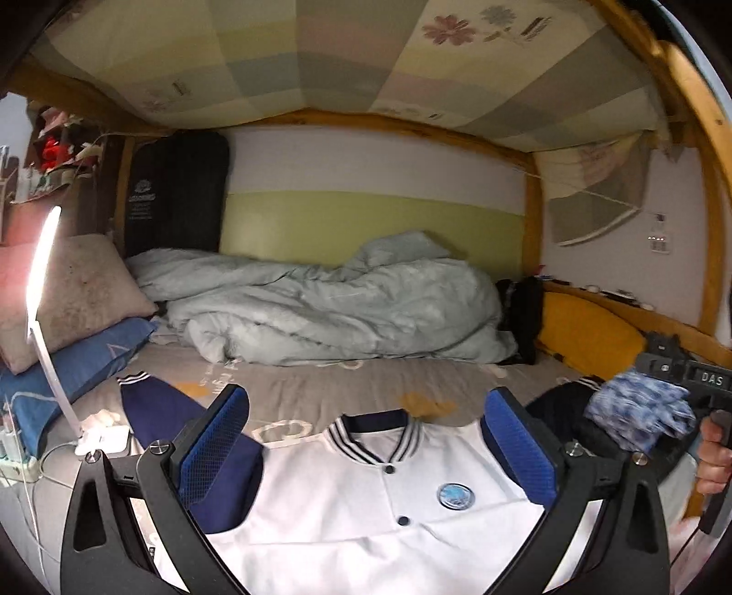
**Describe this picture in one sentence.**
A wide-angle view over a gripper's black and blue jaws shows a white and navy jacket spread on a bed with a rumpled pale duvet behind it, a lit lamp on the left and another hand-held device on the right.

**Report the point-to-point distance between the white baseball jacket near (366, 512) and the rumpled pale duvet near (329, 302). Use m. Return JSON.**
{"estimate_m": 0.649}

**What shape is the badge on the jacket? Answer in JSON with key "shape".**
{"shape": "round"}

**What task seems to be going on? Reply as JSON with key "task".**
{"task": "handling or folding a jacket laid out on a bed"}

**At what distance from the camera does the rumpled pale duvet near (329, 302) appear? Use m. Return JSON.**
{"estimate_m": 0.889}

